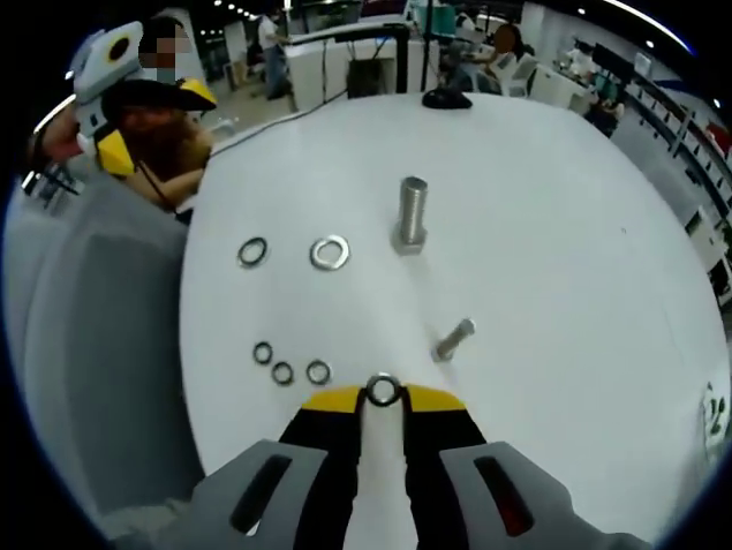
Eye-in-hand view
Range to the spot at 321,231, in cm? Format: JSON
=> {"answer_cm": 23.0}
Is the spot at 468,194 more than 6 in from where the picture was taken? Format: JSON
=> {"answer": true}
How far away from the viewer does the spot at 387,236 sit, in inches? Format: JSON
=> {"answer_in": 8.7}
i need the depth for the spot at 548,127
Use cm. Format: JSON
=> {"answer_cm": 37.8}
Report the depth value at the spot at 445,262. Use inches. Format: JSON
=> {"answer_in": 8.0}
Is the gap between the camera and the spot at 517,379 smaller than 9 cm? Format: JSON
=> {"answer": false}
